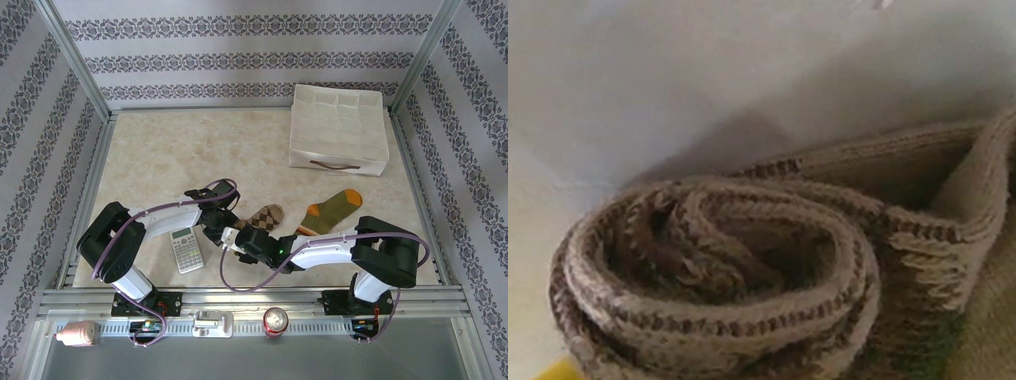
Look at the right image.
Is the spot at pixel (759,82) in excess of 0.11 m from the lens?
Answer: No
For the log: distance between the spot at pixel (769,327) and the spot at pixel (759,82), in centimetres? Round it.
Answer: Best guess: 3 cm.
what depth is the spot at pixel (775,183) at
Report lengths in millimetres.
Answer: The depth is 92 mm.
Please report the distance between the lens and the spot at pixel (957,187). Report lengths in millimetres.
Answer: It's roughly 99 mm from the lens.
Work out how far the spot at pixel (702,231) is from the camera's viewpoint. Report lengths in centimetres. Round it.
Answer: It's about 9 cm away.
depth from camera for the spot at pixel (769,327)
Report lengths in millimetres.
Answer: 76 mm from the camera.
